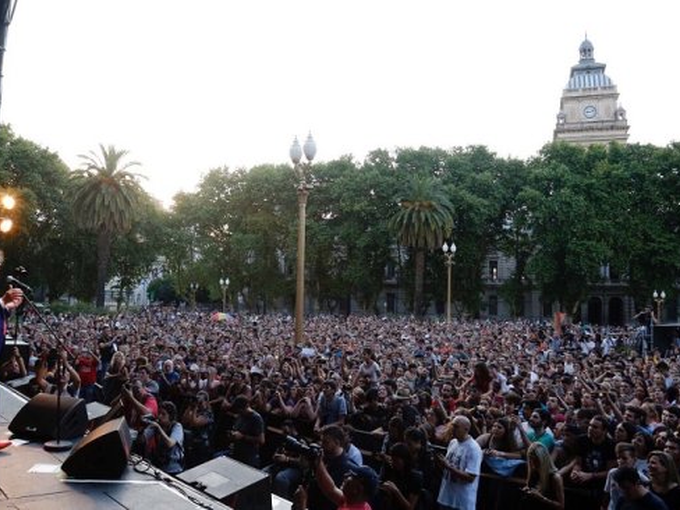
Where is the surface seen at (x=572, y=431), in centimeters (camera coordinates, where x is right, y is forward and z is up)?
(255, 705, -194)

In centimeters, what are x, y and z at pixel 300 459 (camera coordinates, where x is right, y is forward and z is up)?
(-47, 736, -239)

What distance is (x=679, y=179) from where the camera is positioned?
44273mm

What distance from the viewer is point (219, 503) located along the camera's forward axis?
4375 mm

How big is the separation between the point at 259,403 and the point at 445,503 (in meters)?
3.59

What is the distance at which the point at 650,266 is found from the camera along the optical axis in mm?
44731

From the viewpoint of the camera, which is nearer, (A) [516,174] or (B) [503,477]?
(B) [503,477]

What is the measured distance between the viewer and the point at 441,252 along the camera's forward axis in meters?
48.8

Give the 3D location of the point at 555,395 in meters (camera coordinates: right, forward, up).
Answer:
(3.24, 9.66, -2.11)

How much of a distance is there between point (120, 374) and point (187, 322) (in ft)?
62.6

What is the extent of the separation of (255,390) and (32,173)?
36388 millimetres

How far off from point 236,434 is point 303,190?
7333 millimetres

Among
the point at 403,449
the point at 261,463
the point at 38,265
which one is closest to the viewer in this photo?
the point at 403,449

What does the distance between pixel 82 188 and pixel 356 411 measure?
35.2 m

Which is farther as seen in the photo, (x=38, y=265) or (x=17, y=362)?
(x=38, y=265)

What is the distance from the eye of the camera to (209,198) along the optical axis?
179 ft

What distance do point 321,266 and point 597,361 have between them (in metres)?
37.3

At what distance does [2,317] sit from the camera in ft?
15.9

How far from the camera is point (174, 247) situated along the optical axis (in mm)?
50634

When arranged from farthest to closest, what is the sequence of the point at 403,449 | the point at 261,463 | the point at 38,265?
1. the point at 38,265
2. the point at 261,463
3. the point at 403,449

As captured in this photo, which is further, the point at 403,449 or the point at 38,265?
the point at 38,265

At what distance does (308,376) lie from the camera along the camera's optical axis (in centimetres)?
1248

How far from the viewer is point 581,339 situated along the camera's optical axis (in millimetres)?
26620
